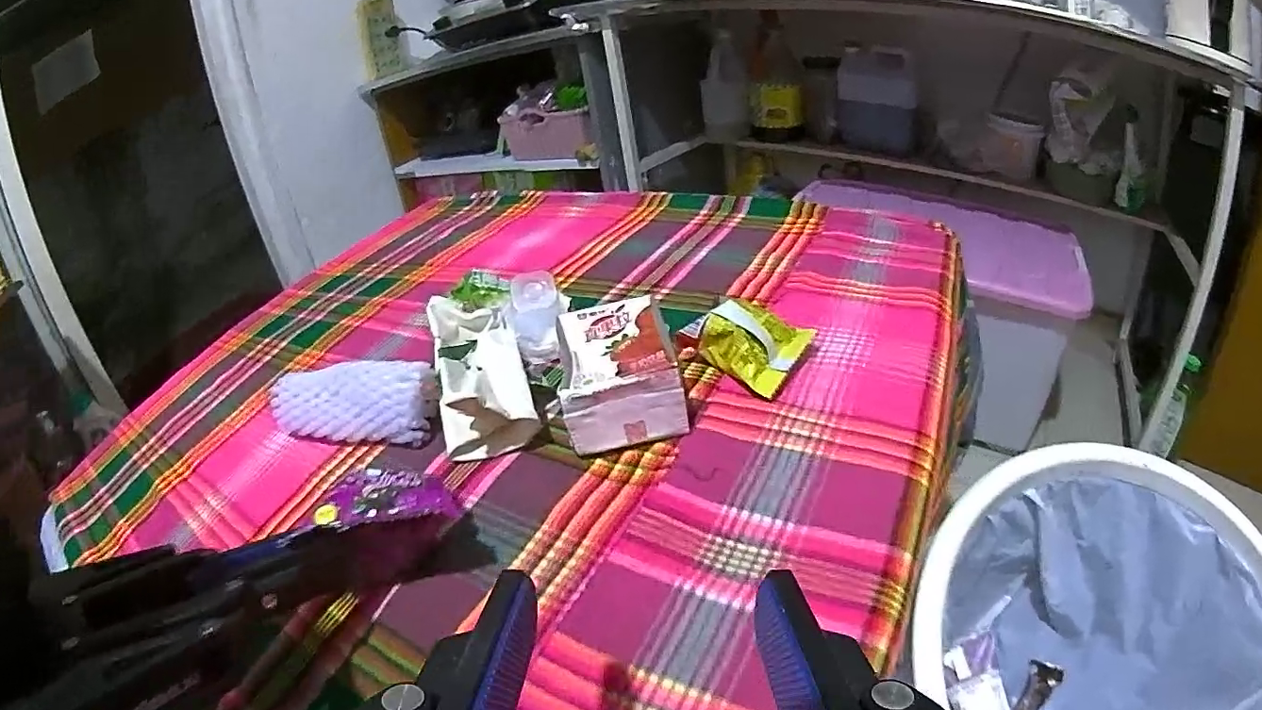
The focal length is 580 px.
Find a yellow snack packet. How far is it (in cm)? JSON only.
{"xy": [741, 338], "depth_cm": 26.8}
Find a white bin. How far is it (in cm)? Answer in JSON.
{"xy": [1061, 461], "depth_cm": 24.0}
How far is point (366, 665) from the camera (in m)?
0.186
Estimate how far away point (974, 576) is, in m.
0.262
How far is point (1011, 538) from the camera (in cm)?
25.9
